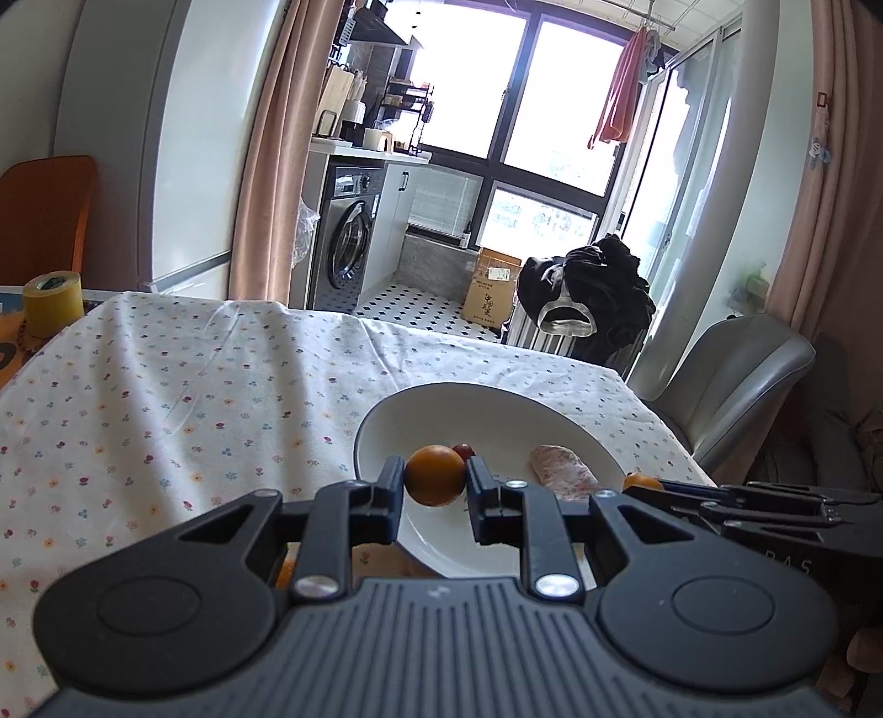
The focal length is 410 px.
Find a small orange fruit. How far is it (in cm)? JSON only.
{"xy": [434, 469], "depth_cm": 13.6}
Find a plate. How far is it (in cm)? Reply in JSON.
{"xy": [501, 425], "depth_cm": 34.9}
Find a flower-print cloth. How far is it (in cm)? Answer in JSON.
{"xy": [158, 410], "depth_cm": 26.6}
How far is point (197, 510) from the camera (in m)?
0.210
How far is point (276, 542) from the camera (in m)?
0.082
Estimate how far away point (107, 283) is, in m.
0.765
